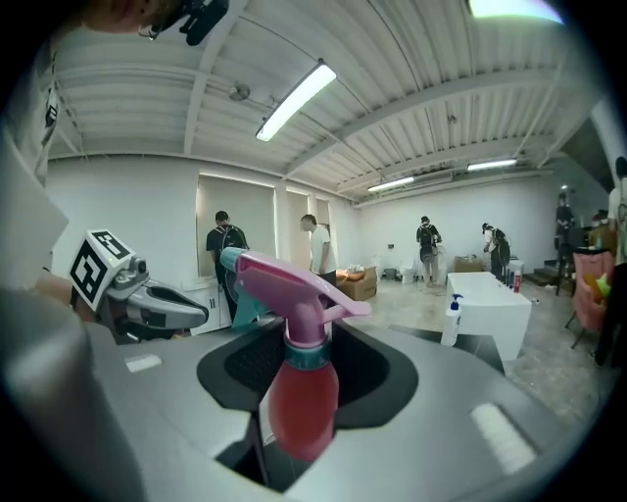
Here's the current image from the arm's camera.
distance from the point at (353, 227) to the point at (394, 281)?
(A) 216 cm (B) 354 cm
(A)
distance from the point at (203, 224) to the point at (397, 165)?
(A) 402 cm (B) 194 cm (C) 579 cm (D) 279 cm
(A)
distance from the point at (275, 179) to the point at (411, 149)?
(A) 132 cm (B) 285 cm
(B)
